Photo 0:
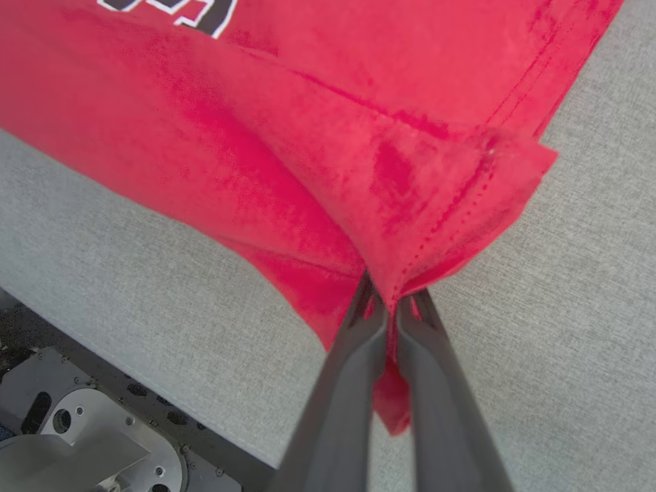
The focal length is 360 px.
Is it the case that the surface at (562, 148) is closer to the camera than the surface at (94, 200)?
yes
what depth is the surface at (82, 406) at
449 mm
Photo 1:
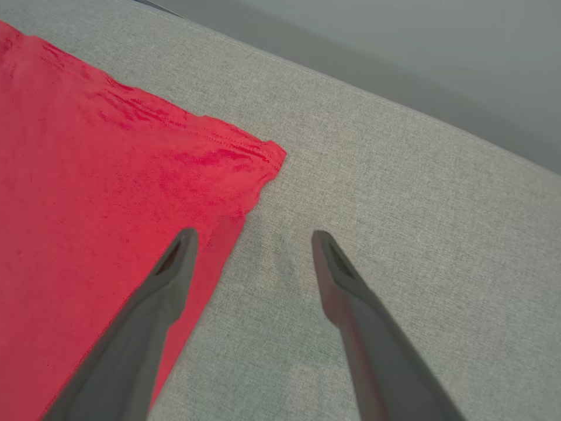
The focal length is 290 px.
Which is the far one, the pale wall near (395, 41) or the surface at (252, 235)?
the pale wall near (395, 41)
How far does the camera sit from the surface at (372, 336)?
71 mm
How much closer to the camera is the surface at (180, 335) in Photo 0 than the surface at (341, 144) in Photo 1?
46 mm
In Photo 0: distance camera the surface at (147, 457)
420 mm
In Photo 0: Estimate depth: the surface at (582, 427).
151 mm
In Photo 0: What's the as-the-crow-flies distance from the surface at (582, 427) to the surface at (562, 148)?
130 mm
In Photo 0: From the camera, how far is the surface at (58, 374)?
469 mm
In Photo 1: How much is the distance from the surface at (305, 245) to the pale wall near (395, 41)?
304 mm
